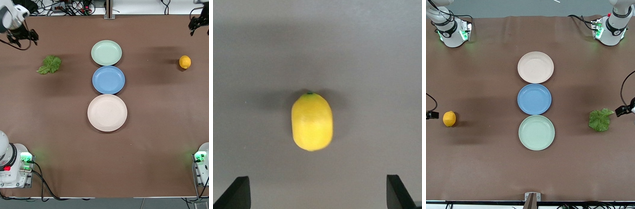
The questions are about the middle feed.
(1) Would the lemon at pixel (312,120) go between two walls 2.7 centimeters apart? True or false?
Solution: False.
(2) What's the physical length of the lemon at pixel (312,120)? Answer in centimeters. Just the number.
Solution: 8.6
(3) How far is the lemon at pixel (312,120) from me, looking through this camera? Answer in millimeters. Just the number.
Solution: 314
